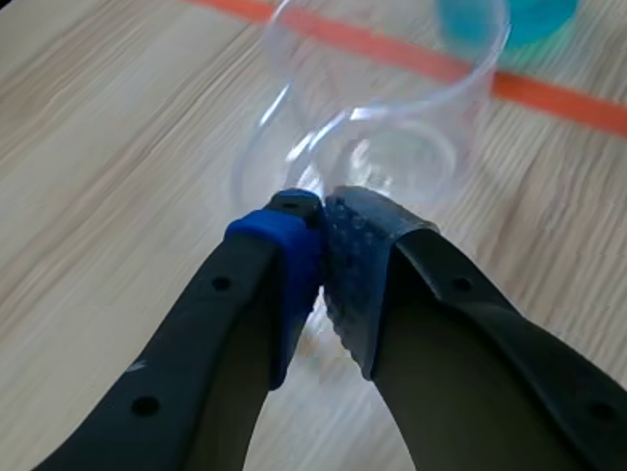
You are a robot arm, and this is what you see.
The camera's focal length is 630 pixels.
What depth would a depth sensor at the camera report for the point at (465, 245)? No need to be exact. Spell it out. Twenty-eight centimetres
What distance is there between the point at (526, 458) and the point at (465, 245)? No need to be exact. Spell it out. Twenty-two centimetres
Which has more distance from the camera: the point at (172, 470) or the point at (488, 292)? The point at (488, 292)
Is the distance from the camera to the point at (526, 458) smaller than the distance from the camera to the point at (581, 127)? Yes
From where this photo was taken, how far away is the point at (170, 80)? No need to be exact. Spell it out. Thirty-eight centimetres
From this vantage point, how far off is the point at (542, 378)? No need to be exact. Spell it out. Six centimetres
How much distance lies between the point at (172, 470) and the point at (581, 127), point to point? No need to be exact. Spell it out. Thirty centimetres
